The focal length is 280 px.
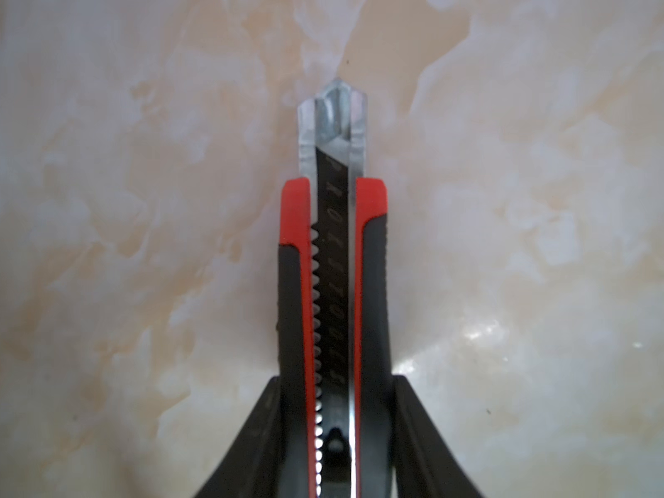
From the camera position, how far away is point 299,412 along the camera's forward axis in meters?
0.07

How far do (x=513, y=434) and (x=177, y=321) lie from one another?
134mm

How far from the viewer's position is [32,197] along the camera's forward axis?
0.09m

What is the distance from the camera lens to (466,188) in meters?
0.09

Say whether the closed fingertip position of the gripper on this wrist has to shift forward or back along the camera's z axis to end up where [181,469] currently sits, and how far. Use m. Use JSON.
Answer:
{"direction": "forward", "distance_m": 0.020}

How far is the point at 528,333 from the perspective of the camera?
0.10 m

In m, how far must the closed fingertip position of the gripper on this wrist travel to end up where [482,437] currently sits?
0.06

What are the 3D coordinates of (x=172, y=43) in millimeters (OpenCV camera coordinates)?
(-47, -57, 81)

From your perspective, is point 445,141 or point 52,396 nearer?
point 445,141

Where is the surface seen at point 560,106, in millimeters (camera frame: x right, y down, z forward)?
(70, -40, 82)

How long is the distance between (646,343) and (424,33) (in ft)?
0.42

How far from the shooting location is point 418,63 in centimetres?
8.1

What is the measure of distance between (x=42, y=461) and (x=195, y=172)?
0.423 feet

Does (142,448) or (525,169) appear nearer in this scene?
(525,169)

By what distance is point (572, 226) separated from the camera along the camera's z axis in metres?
0.09

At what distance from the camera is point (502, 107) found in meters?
0.08

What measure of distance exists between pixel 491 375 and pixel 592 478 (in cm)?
6.3

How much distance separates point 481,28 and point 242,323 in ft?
0.38

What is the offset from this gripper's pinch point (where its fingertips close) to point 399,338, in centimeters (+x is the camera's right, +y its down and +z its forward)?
(2.2, -1.7, 0.4)

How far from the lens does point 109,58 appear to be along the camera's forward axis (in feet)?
0.27

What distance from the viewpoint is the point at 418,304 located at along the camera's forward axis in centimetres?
9.8

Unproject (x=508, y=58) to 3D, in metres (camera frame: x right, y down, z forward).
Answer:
(0.052, -0.053, 0.080)

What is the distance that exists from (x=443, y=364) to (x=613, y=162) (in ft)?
0.27

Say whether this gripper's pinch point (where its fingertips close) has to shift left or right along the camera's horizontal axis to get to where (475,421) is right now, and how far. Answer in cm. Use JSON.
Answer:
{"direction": "right", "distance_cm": 5.3}

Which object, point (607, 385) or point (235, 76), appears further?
point (607, 385)
